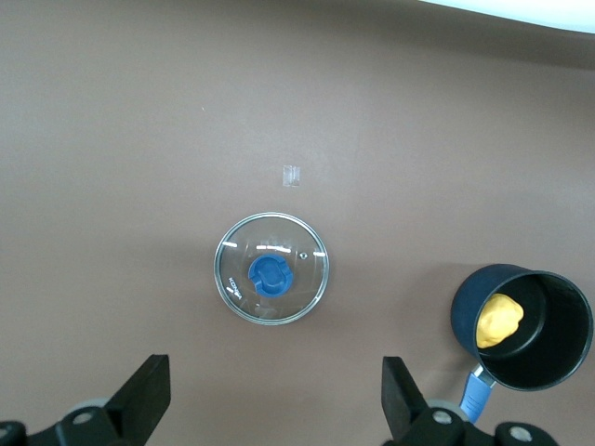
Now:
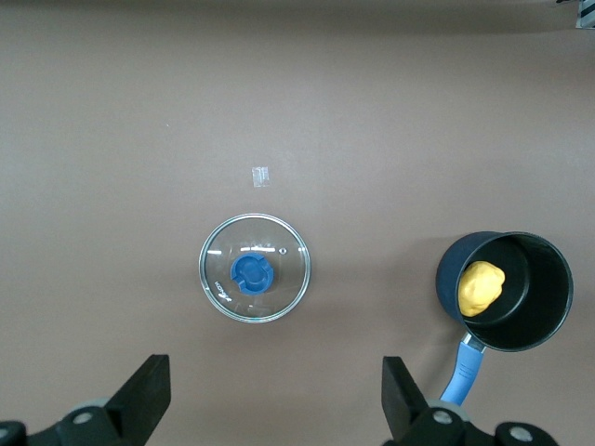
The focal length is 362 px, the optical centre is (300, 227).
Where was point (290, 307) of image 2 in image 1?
[301, 313]
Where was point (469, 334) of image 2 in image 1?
[480, 367]
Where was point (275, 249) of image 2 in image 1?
[296, 252]
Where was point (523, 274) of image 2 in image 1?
[539, 313]
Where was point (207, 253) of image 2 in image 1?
[224, 246]
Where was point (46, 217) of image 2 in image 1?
[63, 186]
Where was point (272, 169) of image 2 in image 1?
[304, 170]
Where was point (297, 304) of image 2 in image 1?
[309, 311]
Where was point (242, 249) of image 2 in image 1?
[260, 247]
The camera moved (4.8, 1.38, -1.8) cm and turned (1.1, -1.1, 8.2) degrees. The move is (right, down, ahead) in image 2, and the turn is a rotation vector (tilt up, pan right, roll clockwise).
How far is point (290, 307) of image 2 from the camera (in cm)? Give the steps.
Match in image 1: (301, 313)
Lens distortion: small
Without the rotation = (301, 313) rotated by (-1.1, 1.1, -8.2) degrees = (321, 319)
Shift in x = 321 − 290 = 31 px
Pixels from centre = 321 − 300 = 21 px
Depth = (focal length × move right − pixels from centre × move ahead) ÷ shift = (362 × 4.8 − 21 × (-1.8)) ÷ 31 = (1737.6 − (-37.8)) ÷ 31 = 1775.4 ÷ 31 = 57.3 cm
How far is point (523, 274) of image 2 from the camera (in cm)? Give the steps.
Match in image 1: (539, 313)
Lens distortion: small
Without the rotation = (539, 313) rotated by (-1.1, 1.1, -8.2) degrees = (561, 285)
Shift in x = 561 − 523 = 38 px
Pixels from centre = 561 − 300 = 261 px
Depth = (focal length × move right − pixels from centre × move ahead) ÷ shift = (362 × 4.8 − 261 × (-1.8)) ÷ 38 = (1737.6 − (-469.8)) ÷ 38 = 2207.4 ÷ 38 = 58.1 cm
